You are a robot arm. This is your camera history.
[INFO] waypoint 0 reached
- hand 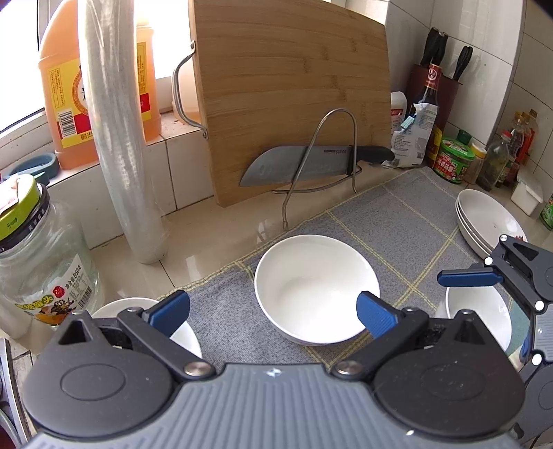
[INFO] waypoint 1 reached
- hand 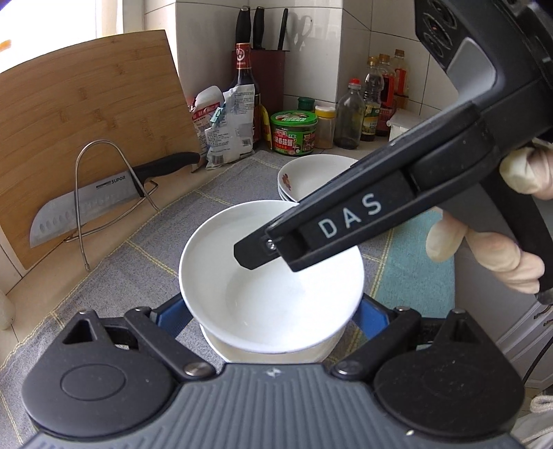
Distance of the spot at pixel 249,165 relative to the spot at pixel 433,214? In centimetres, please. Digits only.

35.8

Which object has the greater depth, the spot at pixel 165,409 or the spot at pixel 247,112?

spot at pixel 247,112

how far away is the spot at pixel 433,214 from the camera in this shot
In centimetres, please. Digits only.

39.4

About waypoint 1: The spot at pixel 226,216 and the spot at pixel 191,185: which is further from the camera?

spot at pixel 191,185

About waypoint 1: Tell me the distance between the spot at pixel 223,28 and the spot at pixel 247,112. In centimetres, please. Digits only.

24.9

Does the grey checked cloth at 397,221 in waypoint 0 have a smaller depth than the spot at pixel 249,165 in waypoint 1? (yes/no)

Yes.

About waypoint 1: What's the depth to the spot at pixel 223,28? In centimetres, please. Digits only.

45.8

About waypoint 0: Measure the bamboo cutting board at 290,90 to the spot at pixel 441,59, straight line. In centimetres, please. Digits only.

53.2

